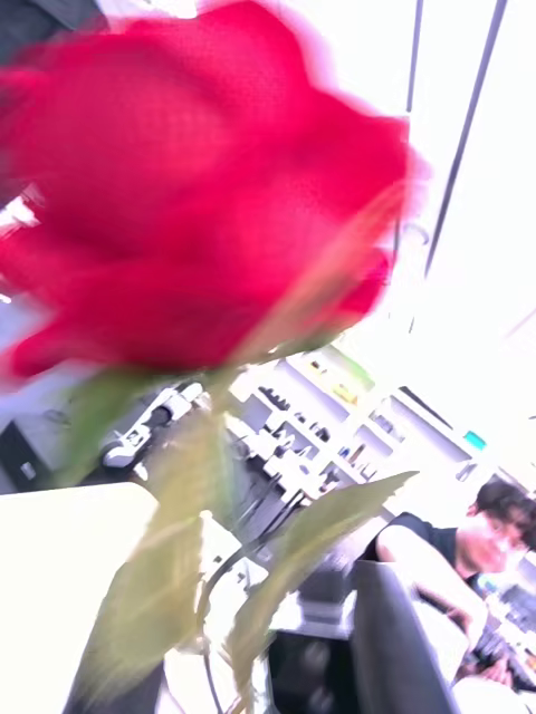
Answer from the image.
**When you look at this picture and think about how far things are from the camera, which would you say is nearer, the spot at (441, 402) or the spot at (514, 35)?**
The spot at (514, 35) is the nearer one.

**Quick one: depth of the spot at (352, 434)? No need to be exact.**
That's 541 cm.

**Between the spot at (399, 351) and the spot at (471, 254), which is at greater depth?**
the spot at (399, 351)

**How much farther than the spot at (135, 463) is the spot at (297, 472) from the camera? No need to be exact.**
Looks like 56 cm.

